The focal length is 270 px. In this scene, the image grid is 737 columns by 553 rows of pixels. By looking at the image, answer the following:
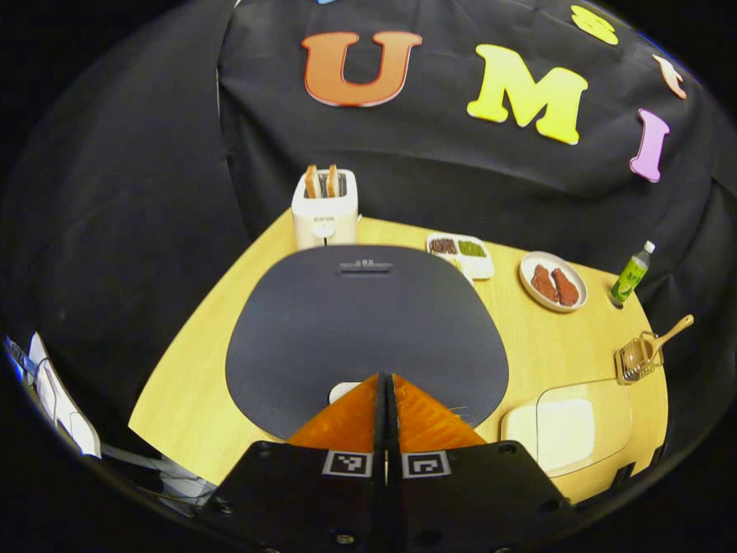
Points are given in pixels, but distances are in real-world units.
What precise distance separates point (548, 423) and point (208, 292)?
3.324 feet

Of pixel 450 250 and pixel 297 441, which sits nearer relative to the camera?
pixel 297 441

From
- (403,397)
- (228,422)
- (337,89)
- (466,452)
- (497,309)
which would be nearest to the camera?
(466,452)

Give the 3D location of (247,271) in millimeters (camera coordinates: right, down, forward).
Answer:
(-251, -12, 499)

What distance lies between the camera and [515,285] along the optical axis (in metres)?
0.490

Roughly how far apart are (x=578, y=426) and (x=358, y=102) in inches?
35.11

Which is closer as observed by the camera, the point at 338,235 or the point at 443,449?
the point at 443,449

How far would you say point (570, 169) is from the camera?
508 millimetres

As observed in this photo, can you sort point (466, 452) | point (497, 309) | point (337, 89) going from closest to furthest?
point (466, 452), point (497, 309), point (337, 89)

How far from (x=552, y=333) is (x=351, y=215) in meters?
0.446

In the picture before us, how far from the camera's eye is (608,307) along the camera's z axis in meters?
0.431

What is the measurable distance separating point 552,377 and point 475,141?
0.627 meters

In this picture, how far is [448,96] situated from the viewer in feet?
1.556

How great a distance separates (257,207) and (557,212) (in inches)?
37.54

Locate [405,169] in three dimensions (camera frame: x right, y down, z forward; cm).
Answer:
(9.2, -31.9, 62.8)

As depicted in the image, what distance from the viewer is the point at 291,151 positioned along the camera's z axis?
635 mm

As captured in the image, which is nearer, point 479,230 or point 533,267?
point 533,267

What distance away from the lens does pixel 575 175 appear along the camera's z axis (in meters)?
0.515

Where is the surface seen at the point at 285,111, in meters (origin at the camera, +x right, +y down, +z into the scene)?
(-0.239, -0.506, 0.552)

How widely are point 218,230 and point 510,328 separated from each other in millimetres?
871

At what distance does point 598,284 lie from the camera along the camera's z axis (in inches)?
19.40

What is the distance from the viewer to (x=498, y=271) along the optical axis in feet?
1.721

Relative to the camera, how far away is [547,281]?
1.583 feet
